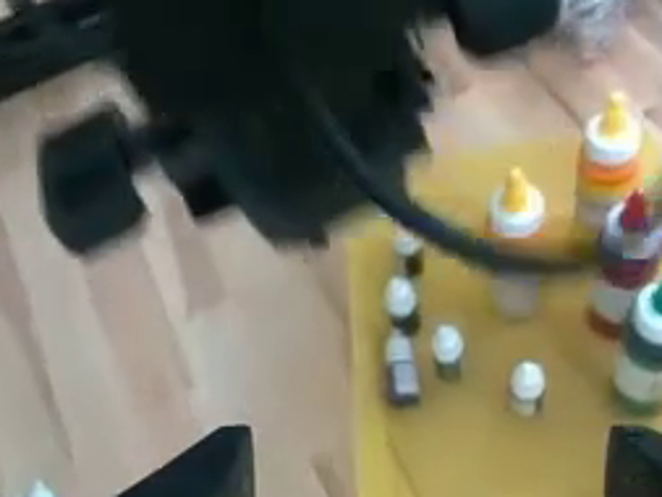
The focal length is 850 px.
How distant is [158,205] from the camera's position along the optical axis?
2.052ft

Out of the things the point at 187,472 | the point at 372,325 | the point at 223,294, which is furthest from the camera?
the point at 223,294

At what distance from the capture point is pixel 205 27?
18.4 cm

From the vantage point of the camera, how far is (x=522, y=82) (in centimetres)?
62.8

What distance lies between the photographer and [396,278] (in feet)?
1.799

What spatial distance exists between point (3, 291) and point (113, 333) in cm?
9.7

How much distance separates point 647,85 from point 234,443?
57.5cm

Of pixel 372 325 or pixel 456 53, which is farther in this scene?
pixel 456 53

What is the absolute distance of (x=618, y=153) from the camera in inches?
18.04

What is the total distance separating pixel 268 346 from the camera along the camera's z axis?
0.539m

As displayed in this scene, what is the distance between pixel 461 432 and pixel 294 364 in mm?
114

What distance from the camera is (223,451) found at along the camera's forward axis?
0.096 meters

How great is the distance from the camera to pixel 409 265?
53.6cm

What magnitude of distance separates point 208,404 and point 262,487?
68mm

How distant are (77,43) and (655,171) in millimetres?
462

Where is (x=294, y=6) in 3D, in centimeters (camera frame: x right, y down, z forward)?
(-0.8, -5.2, 19.1)

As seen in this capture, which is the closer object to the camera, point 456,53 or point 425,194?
point 425,194

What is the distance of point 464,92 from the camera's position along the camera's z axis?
0.632 meters

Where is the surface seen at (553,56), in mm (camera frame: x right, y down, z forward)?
(165, -141, 638)

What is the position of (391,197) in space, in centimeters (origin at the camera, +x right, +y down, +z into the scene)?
(1.7, -1.4, 23.6)

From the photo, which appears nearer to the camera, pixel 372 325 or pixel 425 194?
pixel 372 325

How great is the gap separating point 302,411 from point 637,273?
0.684ft

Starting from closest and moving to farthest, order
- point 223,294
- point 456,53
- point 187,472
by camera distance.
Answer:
point 187,472
point 223,294
point 456,53
